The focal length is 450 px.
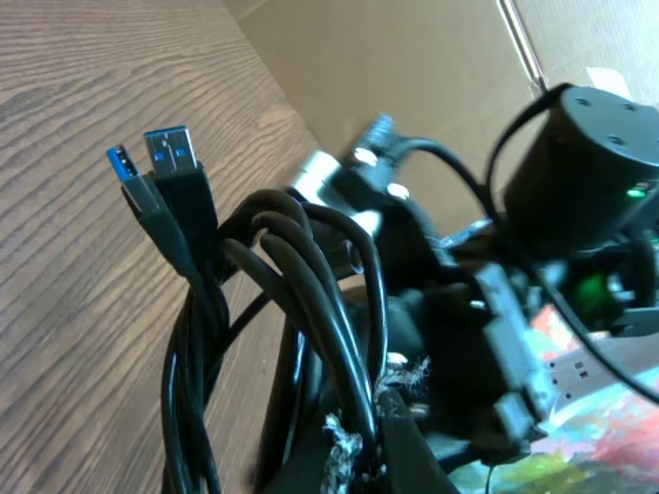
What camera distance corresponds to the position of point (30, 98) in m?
0.314

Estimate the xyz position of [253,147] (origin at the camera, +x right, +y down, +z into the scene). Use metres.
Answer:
(-0.100, -0.133, 0.610)

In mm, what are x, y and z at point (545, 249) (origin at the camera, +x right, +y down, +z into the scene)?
(109, 1, 215)

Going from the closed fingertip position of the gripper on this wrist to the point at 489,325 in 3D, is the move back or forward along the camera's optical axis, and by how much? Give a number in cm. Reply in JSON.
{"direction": "forward", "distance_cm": 7.3}

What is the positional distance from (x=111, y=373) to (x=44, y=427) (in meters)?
0.046

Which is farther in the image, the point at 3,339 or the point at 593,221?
the point at 3,339

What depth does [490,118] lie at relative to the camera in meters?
0.866

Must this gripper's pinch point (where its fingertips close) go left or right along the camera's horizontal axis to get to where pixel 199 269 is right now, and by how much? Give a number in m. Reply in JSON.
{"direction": "left", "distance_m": 0.043}

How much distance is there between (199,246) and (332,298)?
5.4cm

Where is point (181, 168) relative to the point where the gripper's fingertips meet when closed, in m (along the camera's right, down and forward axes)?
(-0.046, -0.054, 0.024)

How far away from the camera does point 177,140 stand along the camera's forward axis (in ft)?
0.391

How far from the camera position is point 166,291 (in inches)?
13.08

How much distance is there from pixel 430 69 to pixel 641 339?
617mm

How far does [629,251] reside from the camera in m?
0.226

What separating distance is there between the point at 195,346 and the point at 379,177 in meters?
0.096

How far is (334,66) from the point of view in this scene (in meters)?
0.850

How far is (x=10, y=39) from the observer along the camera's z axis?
32.5 cm

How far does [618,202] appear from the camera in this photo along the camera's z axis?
186 mm

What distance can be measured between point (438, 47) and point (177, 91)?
1.725ft

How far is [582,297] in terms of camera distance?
0.817 ft

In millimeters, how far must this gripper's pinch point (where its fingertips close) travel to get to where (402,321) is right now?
86

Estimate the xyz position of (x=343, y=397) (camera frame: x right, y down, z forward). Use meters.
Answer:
(0.003, 0.025, 0.075)

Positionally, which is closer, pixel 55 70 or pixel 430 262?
pixel 430 262

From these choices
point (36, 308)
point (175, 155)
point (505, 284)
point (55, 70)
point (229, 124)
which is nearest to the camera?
point (175, 155)

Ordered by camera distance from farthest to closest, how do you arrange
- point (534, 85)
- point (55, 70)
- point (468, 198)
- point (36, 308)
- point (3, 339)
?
1. point (468, 198)
2. point (534, 85)
3. point (55, 70)
4. point (36, 308)
5. point (3, 339)

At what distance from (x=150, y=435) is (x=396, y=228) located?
188 millimetres

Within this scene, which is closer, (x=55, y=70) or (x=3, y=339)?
(x=3, y=339)
